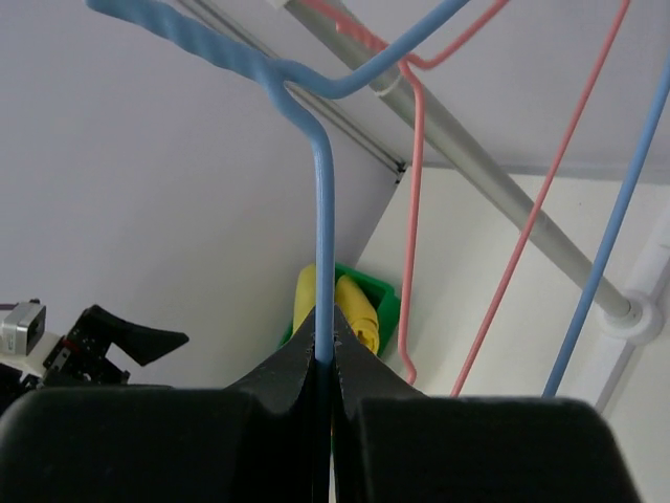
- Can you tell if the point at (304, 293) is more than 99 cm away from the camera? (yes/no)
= No.
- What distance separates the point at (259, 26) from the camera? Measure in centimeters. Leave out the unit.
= 70.1
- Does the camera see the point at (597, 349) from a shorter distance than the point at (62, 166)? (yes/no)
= Yes.
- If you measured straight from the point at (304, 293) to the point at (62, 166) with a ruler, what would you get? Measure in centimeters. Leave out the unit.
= 45.9
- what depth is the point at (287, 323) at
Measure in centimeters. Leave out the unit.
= 94.2
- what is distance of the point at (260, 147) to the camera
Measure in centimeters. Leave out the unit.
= 82.6
